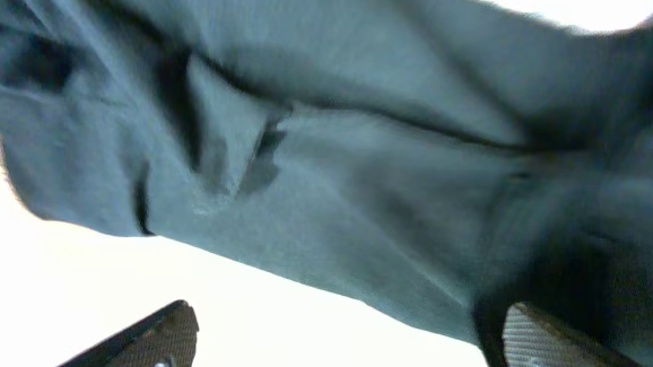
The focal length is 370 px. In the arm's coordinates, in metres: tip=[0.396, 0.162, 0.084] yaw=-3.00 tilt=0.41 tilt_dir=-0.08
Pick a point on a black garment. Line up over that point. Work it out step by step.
Black garment: pixel (440, 156)
Going straight down, the gripper lands at: (423, 206)
Offset right in the picture ≈ 0.006 m
Offset up in the picture ≈ 0.025 m
Picture right, in the arm's axes = (cos(yaw), sin(yaw)) = (cos(-3.00), sin(-3.00)) = (-0.990, -0.141)
Picture up, in the arm's axes = (-sin(yaw), cos(yaw)) = (0.141, -0.990)
Move = offset right × picture right + offset up × picture up = 0.006 × (-0.990, -0.141) + 0.025 × (0.141, -0.990) = (-0.002, -0.026) m
New position = tip + move = (0.396, 0.162) + (-0.002, -0.026) = (0.394, 0.136) m
Distance to move = √((-0.002)² + (-0.026)²) = 0.026 m
Lined up before moving (within 0.02 m)? 0.026 ≥ 0.02, so no
